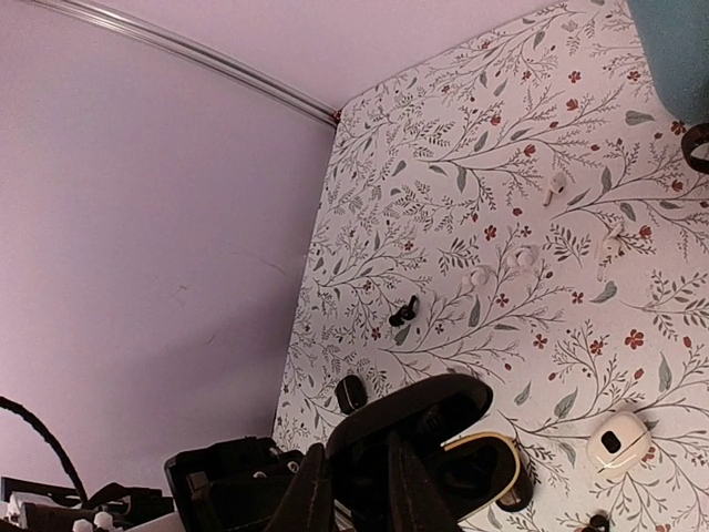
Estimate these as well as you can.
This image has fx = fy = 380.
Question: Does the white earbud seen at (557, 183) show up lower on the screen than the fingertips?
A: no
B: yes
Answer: A

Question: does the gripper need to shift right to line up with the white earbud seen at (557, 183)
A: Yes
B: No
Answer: A

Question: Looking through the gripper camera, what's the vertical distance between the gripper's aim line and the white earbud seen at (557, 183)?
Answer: Up 1.6 cm.

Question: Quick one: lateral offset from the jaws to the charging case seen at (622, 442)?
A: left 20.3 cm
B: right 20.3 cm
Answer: B

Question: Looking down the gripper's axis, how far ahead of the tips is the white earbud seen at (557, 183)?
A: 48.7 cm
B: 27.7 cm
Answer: B

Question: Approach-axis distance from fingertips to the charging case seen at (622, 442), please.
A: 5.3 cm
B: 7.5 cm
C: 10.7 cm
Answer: B

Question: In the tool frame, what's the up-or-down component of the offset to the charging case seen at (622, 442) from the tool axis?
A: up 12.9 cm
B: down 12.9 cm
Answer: B

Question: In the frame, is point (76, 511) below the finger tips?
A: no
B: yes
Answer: B

